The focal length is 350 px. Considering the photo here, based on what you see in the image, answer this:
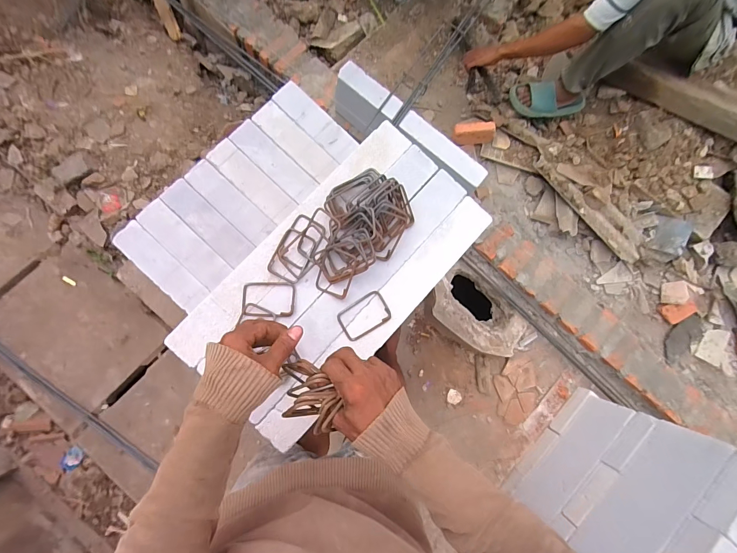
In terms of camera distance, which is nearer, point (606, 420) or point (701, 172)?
point (606, 420)

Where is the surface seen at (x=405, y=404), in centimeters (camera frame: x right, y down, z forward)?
(4.4, 15.4, 42.2)

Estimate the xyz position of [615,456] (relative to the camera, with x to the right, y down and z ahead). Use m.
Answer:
(0.729, 0.529, 1.034)

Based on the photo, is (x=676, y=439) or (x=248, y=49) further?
(x=248, y=49)

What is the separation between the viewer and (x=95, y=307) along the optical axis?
53.50 inches

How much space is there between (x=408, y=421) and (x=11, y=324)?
1.661 meters

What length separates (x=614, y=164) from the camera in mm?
1345

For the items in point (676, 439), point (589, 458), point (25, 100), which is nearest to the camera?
point (676, 439)

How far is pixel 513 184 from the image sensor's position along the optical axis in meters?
1.391

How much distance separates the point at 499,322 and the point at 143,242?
1.229 metres

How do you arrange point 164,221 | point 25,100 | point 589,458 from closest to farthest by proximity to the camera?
point 164,221, point 589,458, point 25,100

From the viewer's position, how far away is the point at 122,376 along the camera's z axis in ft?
4.475

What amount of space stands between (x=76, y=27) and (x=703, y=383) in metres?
2.732

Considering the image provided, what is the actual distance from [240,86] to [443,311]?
1232 mm

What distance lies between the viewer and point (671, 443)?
0.932 meters

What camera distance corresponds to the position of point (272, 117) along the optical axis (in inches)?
34.18

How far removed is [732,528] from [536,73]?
1452 mm

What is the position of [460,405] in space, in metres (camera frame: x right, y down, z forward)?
(0.344, 0.478, 1.304)

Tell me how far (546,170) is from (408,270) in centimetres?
95.1

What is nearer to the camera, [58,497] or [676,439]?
[676,439]

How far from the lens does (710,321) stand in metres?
1.376

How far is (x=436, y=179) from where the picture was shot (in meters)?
0.698

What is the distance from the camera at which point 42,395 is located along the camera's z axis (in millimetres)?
1322
